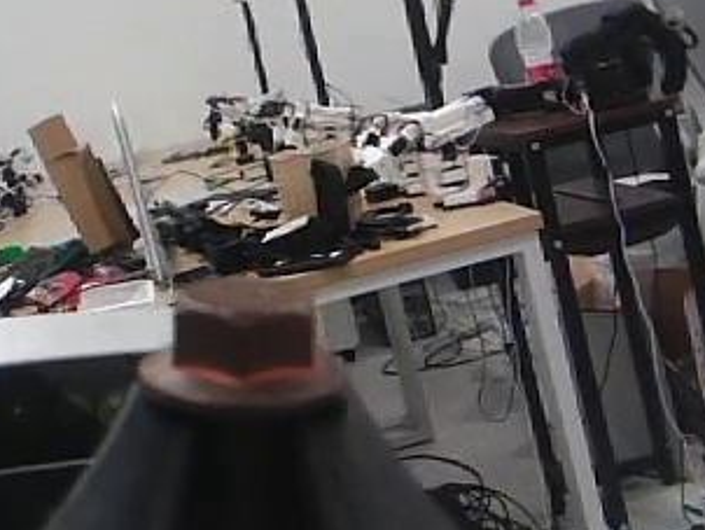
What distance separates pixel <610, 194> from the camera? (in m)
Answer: 2.14 m
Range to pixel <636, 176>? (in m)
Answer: 2.26 m
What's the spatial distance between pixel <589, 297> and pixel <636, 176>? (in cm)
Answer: 34 cm
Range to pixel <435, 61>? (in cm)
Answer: 213 cm
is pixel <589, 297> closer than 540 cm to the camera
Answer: yes
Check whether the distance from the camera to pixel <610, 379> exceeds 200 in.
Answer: no
